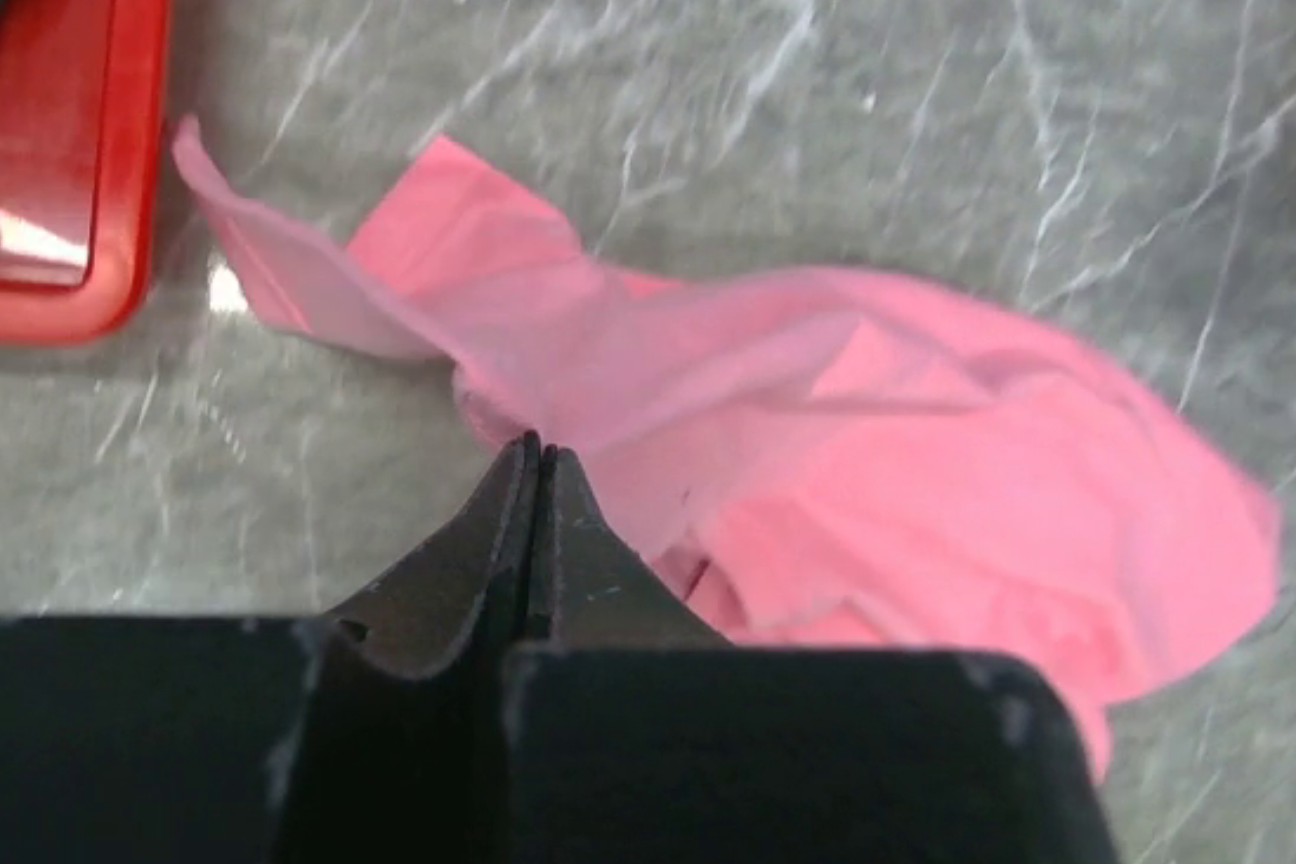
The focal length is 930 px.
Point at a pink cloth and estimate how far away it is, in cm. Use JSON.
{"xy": [851, 456], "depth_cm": 34.5}
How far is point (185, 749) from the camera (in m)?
0.031
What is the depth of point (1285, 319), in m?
0.459
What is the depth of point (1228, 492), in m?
0.387
